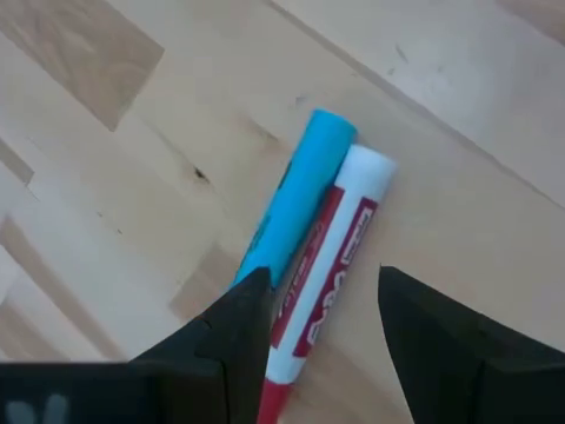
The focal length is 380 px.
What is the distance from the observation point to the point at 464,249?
138 millimetres

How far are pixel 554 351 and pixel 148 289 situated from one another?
158 millimetres

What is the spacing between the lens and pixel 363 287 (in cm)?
14.8

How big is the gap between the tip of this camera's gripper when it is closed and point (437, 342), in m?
0.042

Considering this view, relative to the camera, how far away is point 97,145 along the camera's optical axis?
18.4 cm

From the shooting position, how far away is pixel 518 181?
133mm

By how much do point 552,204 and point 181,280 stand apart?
0.488 ft

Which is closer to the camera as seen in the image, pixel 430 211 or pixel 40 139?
pixel 430 211

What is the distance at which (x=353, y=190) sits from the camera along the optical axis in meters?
0.133

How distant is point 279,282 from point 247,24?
0.108m

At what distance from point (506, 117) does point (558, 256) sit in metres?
0.052

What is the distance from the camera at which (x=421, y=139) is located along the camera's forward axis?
0.142 metres

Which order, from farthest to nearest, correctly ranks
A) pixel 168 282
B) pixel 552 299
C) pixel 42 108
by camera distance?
1. pixel 42 108
2. pixel 168 282
3. pixel 552 299

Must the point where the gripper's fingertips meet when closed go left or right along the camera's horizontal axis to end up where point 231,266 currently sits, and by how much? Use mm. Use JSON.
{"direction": "left", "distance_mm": 34}

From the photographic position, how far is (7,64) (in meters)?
0.200

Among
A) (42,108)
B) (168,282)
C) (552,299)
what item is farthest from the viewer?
(42,108)

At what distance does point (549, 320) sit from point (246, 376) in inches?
4.54

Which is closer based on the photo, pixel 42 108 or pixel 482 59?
pixel 482 59

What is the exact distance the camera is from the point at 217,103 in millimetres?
166

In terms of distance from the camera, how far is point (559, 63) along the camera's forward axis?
0.423 feet

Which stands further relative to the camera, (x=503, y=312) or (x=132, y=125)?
(x=132, y=125)

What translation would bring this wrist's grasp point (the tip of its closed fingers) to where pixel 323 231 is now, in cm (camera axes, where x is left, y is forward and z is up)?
(-0.2, 2.8, 1.2)

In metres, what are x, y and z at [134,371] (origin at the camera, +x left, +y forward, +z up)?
(0.014, 0.036, -0.015)

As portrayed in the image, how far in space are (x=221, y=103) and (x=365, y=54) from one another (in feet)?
0.205

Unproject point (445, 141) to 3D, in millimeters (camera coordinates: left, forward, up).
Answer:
(-60, 140, 26)

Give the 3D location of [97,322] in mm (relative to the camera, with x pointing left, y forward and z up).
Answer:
(90, 185, -53)

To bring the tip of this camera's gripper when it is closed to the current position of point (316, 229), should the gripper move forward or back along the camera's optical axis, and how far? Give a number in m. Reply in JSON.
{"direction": "forward", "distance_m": 0.032}
